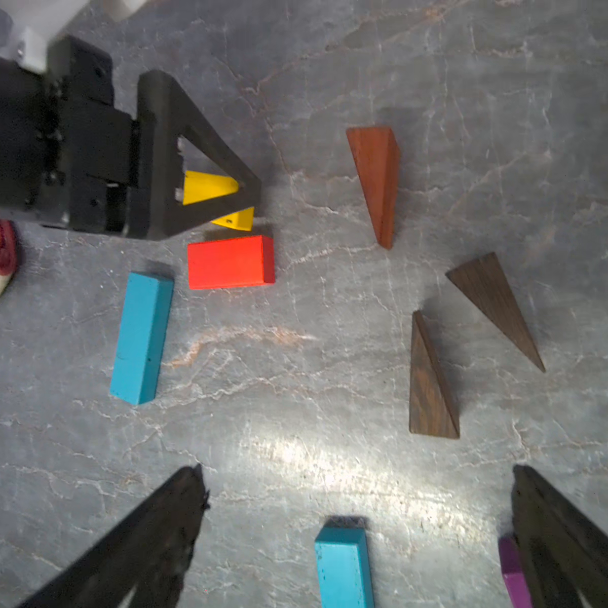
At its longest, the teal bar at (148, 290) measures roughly 4 inches.
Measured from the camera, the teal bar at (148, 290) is 10 inches away.
